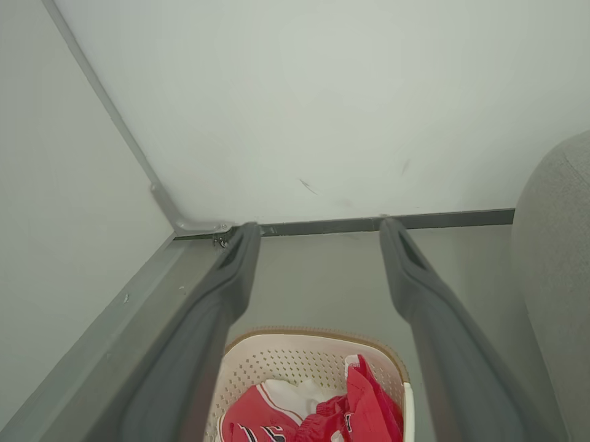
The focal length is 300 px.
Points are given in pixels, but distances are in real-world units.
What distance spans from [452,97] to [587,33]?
227mm

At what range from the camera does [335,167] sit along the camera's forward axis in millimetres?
800

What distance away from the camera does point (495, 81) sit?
1.927ft

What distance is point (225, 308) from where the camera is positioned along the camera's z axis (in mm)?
83

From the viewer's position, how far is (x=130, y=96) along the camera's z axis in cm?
86.8

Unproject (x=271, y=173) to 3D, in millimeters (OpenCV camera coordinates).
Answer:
(-62, -133, 872)

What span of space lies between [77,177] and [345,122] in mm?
685

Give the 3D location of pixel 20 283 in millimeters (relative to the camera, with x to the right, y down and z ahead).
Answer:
(-584, 134, 643)

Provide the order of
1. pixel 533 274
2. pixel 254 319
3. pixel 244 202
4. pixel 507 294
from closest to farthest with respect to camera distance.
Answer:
1. pixel 533 274
2. pixel 507 294
3. pixel 254 319
4. pixel 244 202

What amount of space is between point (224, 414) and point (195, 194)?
0.715m

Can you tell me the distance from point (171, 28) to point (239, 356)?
2.397 ft

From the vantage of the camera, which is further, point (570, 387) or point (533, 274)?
point (533, 274)

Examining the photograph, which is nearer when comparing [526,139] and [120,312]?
[526,139]

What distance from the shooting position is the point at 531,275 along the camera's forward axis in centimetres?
40.7

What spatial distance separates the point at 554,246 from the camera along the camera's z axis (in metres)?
0.346

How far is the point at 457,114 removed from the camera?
642mm

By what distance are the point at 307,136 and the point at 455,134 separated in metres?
0.336

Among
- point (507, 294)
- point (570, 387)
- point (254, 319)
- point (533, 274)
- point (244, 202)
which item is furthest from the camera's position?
point (244, 202)

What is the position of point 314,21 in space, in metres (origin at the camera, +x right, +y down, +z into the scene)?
(0.041, -0.394, 0.627)

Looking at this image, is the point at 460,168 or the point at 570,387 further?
the point at 460,168

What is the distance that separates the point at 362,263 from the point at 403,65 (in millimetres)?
460

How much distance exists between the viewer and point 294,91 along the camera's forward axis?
723 mm

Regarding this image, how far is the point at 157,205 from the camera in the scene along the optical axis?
101.7 centimetres
